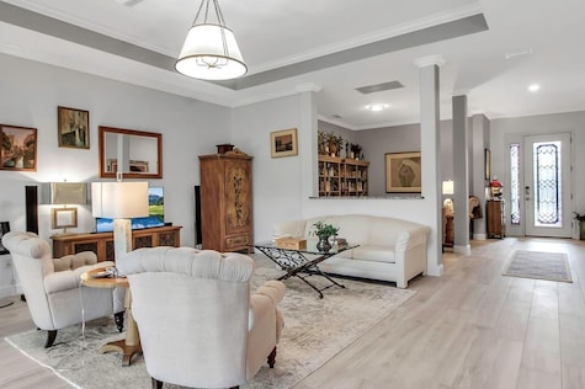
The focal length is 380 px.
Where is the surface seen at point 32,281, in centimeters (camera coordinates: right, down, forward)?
(-200, 67, 285)

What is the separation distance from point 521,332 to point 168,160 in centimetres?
514

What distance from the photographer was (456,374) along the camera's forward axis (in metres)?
2.41

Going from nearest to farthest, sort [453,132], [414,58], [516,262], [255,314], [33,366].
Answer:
[255,314]
[33,366]
[414,58]
[516,262]
[453,132]

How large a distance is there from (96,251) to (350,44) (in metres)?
4.22

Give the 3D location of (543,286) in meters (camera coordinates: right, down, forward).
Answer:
(2.97, 1.09, 4.54)

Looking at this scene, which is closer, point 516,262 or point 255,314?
point 255,314

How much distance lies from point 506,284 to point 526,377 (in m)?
2.51

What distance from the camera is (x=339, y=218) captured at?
5659 millimetres

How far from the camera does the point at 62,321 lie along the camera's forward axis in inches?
113

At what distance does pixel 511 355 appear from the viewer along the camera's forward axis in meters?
2.69

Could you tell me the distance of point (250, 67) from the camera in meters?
5.90

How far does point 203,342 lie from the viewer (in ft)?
6.31

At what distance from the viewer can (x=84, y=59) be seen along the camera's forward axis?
4.75m

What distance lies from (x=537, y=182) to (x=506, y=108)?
2.03 metres

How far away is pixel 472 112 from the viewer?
8667 millimetres

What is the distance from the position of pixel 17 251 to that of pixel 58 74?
112 inches

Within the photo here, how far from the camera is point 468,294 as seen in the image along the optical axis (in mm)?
4197

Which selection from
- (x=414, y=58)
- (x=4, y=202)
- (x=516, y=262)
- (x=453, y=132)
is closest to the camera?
(x=4, y=202)

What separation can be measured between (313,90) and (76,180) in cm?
373

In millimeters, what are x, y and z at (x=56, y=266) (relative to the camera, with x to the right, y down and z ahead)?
(-2084, 635, 3281)

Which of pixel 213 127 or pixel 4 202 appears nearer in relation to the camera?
pixel 4 202

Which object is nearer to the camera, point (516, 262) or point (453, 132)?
point (516, 262)
